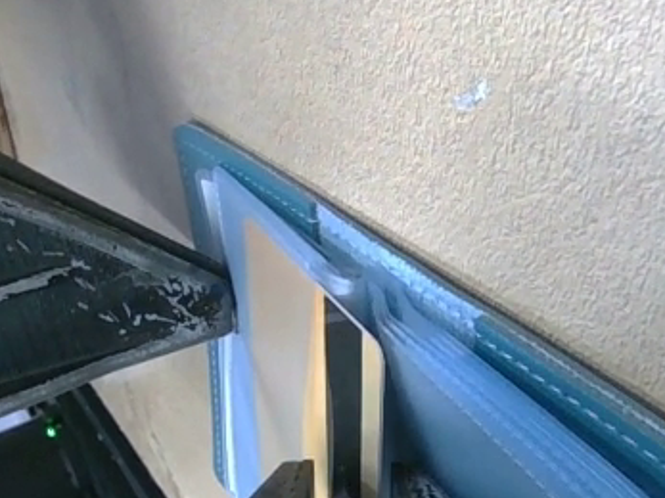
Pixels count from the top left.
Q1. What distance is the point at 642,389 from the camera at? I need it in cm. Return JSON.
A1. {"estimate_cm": 9.5}

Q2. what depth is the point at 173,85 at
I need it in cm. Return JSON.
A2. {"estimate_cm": 19.2}

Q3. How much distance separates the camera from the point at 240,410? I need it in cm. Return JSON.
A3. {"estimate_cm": 20.3}

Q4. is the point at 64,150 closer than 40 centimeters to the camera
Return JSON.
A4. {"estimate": true}

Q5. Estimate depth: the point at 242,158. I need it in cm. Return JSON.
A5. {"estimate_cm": 16.7}

